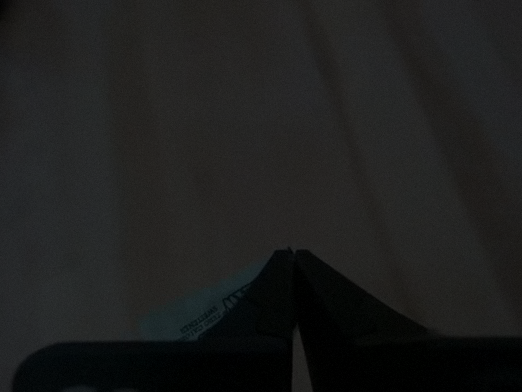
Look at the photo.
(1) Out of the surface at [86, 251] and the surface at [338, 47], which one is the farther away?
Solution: the surface at [86, 251]
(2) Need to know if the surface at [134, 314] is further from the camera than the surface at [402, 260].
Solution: yep
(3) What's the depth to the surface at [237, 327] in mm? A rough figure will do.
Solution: ~61 mm
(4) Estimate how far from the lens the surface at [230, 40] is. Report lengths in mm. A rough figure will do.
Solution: ~282 mm
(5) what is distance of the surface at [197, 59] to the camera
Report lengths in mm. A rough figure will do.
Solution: ~292 mm
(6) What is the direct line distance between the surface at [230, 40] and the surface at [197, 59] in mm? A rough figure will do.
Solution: ~32 mm
